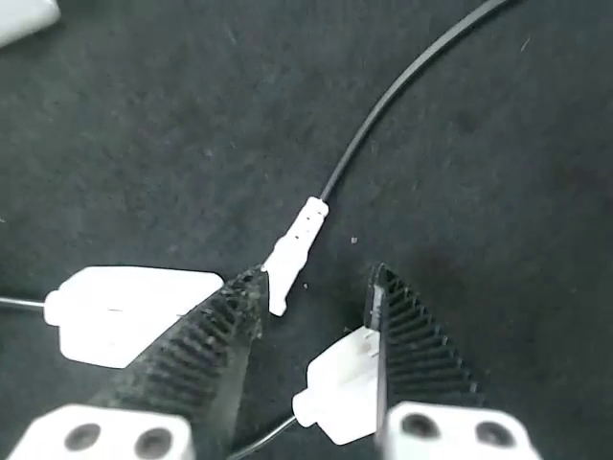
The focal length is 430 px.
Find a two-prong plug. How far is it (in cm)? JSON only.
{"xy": [295, 251], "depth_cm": 15.0}
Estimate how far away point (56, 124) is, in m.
0.149
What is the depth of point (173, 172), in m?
0.152
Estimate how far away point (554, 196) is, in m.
0.155
